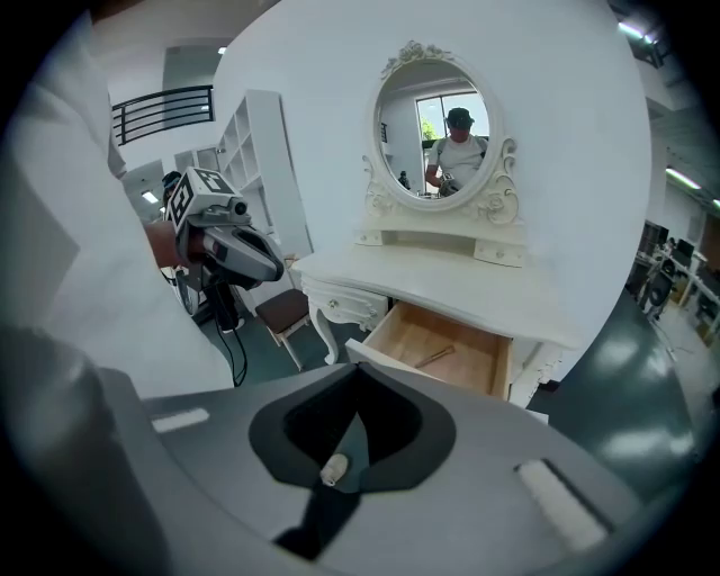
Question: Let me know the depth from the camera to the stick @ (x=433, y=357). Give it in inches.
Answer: 16.5 in

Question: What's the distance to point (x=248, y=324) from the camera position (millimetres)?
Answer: 1667 mm

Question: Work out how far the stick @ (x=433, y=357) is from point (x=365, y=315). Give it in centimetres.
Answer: 26.0 cm

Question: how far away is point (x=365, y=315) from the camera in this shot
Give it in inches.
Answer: 22.9 in

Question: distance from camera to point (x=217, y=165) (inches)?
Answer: 50.5 in

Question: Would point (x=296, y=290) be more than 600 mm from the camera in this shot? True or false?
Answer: true

